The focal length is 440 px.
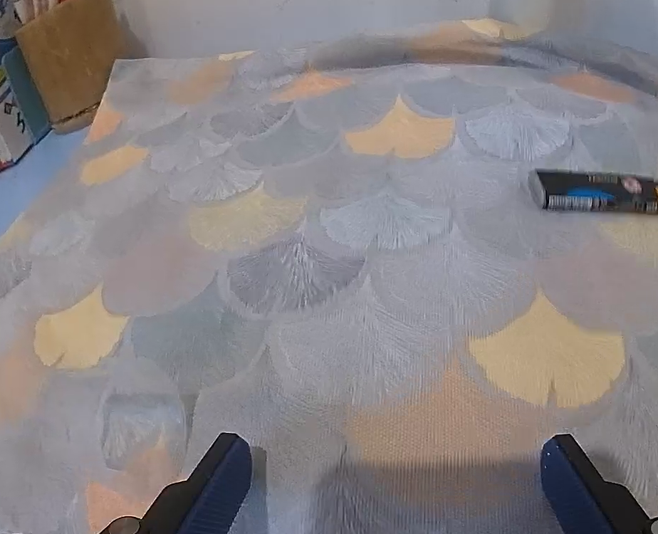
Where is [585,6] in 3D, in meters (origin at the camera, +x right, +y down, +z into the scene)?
(0.209, -0.239, 0.285)

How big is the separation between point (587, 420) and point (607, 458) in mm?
14

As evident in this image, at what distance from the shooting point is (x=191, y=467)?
0.392ft

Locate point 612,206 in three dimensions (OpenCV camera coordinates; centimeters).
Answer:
(12.8, -3.2, 17.0)

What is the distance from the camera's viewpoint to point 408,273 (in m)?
0.162

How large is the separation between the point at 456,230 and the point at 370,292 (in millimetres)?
48

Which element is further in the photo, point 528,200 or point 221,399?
point 528,200

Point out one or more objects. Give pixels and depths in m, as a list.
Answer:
- glue tube (607,192): 0.170 m

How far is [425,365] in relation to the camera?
0.439 feet

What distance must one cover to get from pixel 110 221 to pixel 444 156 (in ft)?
0.586

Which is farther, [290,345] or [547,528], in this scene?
[290,345]

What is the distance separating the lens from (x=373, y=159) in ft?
0.706

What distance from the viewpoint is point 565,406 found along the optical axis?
115mm

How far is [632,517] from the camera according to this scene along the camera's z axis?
6.0cm

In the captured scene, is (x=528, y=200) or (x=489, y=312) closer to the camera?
(x=489, y=312)

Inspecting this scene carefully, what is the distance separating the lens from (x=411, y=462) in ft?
0.368

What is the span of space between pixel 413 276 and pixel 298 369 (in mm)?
55

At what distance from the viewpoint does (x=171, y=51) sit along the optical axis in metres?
0.386
